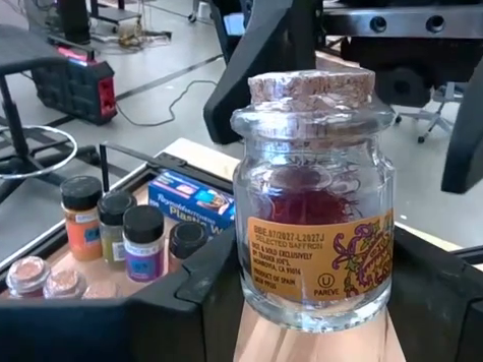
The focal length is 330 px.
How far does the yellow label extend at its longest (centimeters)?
~3.3 centimetres
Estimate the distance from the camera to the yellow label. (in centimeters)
~6.9 centimetres
